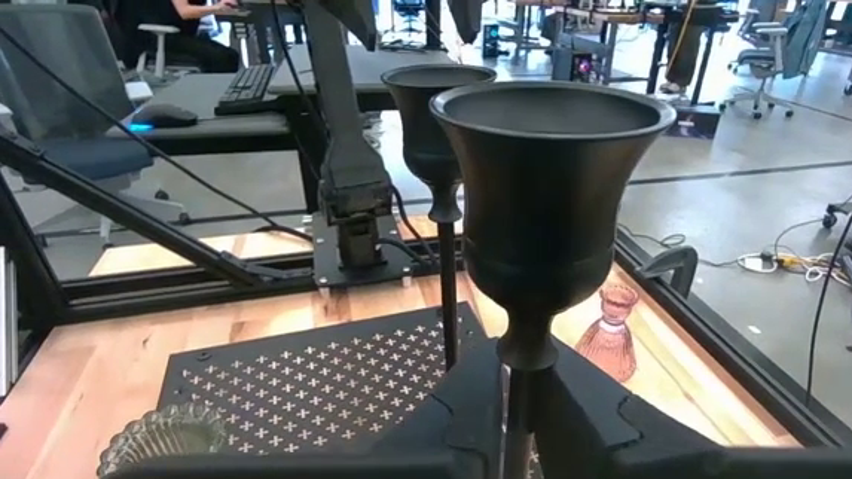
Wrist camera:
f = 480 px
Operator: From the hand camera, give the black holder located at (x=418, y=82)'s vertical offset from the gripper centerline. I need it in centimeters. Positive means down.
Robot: -5.7
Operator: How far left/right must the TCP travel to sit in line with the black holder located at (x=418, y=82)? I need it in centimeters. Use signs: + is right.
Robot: -2.6
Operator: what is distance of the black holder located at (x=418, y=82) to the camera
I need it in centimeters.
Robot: 13.4
